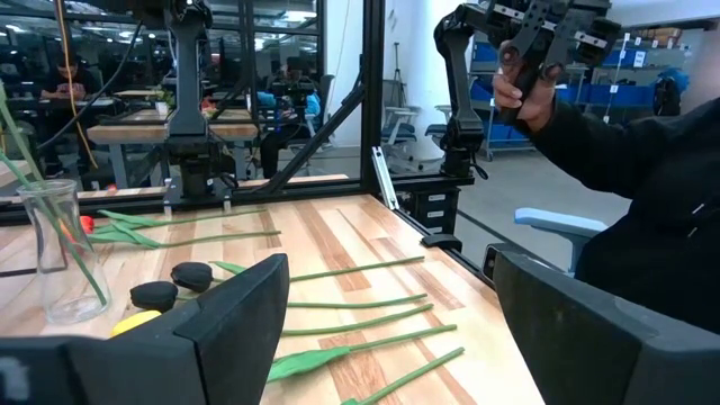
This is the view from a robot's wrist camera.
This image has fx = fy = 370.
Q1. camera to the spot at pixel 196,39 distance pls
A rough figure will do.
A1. 0.68 m.

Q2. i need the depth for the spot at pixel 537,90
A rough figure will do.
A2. Roughly 0.47 m.

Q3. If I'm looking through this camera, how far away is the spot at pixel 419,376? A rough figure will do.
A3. Roughly 0.34 m from the viewpoint.

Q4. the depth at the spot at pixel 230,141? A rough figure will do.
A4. Depth: 1.95 m.

